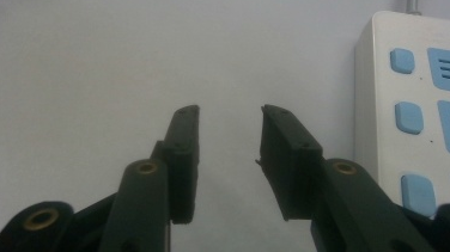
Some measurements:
1. For a two-finger grasp, how wide is the small blue switch at pixel (401, 55) in centimeters?
1.4 centimeters.
2. Next, the distance between the small blue switch at pixel (401, 55) and the small blue button at pixel (418, 198).
A) 5.5 centimeters
B) 9.0 centimeters
B) 9.0 centimeters
3. Need to know the nearer one: the small blue button at pixel (418, 198) or the small blue switch at pixel (401, 55).
A) the small blue button
B) the small blue switch
A) the small blue button
